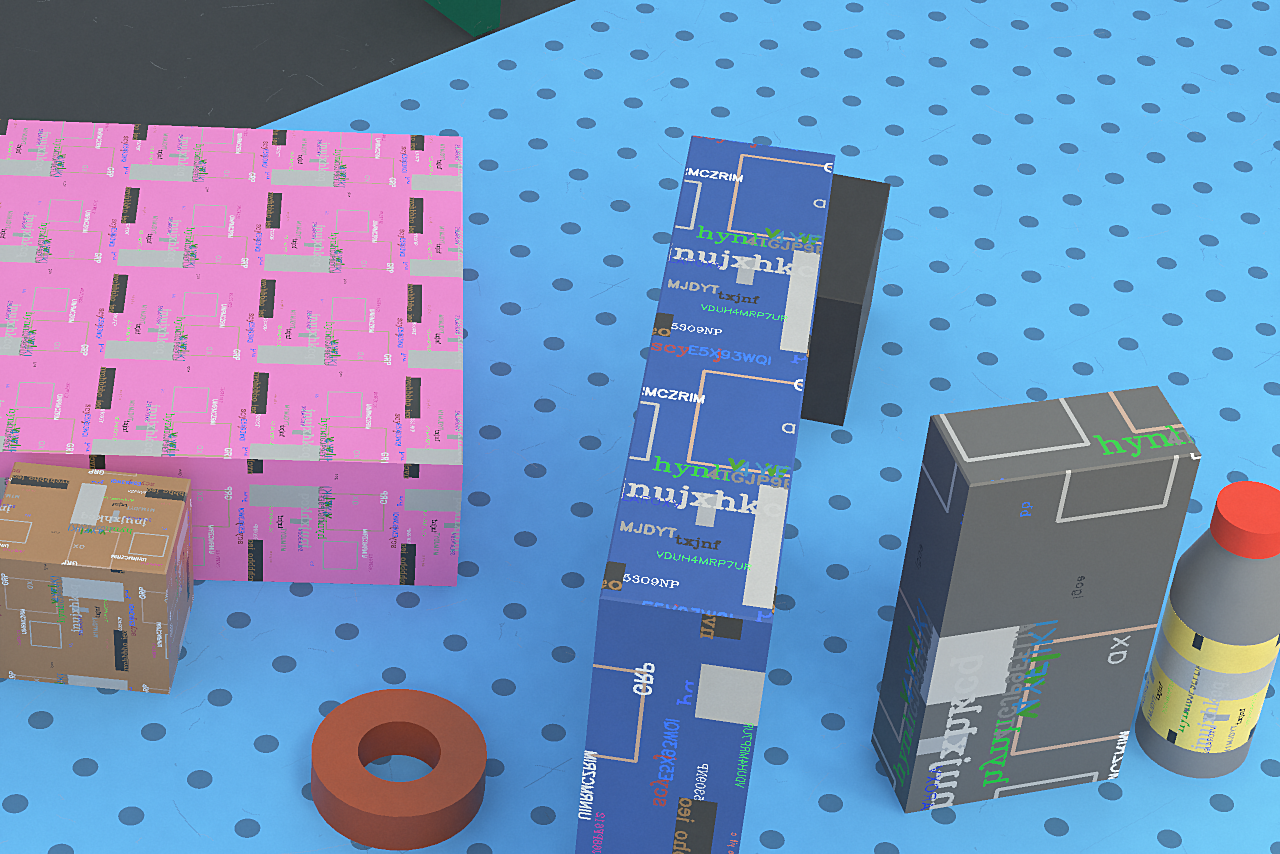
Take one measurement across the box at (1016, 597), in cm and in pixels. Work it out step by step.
Physical size ≈ 10.0 cm
Edge pixels: (901, 576), (1157, 623)
Size in pixels = √((1157 − 901)² + (623 − 576)²) = 260 px
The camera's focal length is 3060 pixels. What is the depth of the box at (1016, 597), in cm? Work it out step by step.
Depth = focal length × physical size / size in pixels = 3060 × 10.0 / 260 = 117.7 cm
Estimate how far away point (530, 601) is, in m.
1.275
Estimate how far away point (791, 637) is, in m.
1.271
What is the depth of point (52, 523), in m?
1.190
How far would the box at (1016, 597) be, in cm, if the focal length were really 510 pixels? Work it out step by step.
Depth = focal length × physical size / size in pixels = 510 × 10.0 / 260 = 19.6 cm
